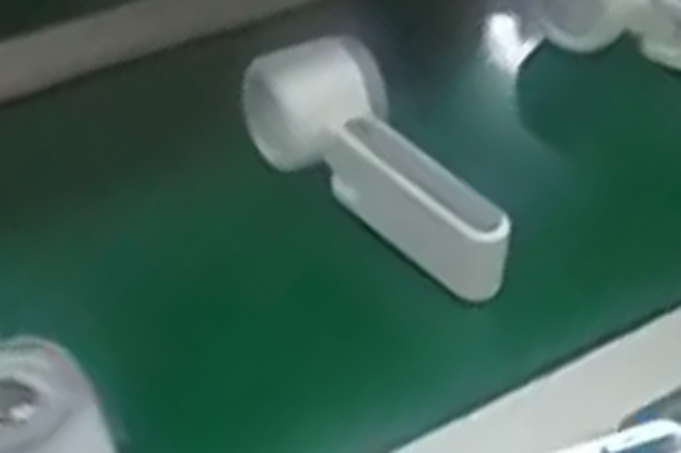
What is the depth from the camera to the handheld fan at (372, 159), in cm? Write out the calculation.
Edges: (269, 53), (481, 304)
True span across the view ≈ 15.1 cm
Apparent span = √((481 - 269)² + (304 - 53)²) = 329 px
Focal length ≈ 1520 px
Depth = focal length · true span / apparent span = 1520 · 15.1 / 329 = 69.8 cm
